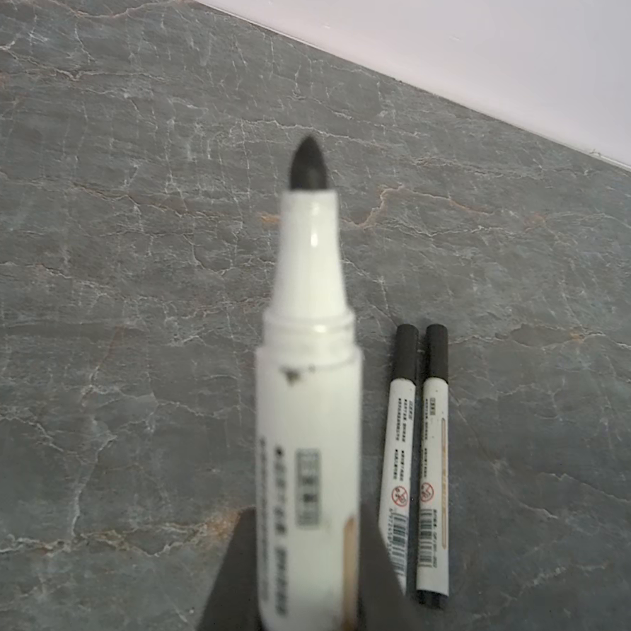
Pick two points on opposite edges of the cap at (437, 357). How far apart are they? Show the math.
Actual size ≈ 3.1 cm
Edges: (437, 324), (437, 378)
Apparent size = 378 - 324 = 54 px
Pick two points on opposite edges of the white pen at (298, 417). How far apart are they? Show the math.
Actual size ≈ 1.3 cm
Edges: (257, 417), (360, 417)
Apparent size = 360 - 257 = 103 px
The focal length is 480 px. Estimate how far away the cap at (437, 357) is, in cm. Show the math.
Distance = focal length × actual size / apparent size = 480 × 3.1 / 54 = 27.6 cm
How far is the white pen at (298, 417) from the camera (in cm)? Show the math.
Distance = focal length × actual size / apparent size = 480 × 1.3 / 103 = 6.1 cm
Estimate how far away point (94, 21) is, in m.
0.36
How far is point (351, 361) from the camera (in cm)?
5.9
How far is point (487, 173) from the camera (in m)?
0.40
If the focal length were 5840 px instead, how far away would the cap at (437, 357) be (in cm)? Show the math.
Distance = focal length × actual size / apparent size = 5840 × 3.1 / 54 = 335.3 cm
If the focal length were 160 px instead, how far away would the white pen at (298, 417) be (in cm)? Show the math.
Distance = focal length × actual size / apparent size = 160 × 1.3 / 103 = 2.0 cm
